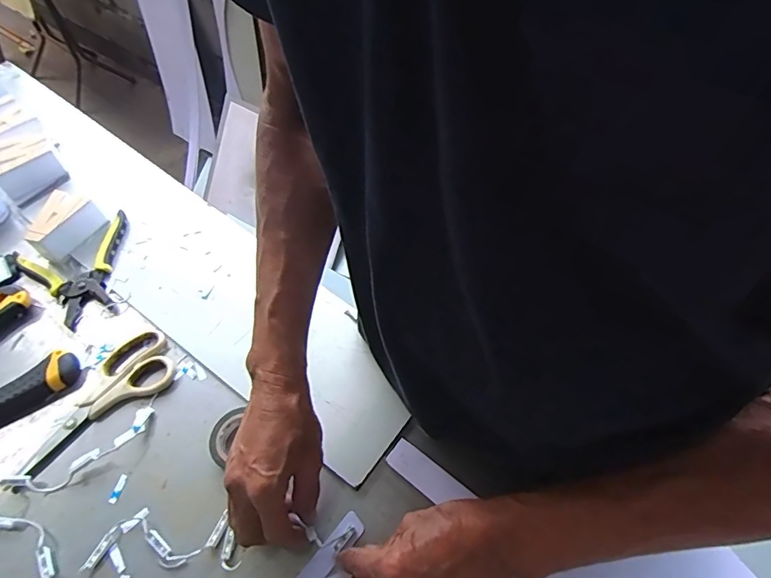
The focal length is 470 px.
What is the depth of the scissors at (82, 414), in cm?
49.1
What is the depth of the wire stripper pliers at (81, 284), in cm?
58.2
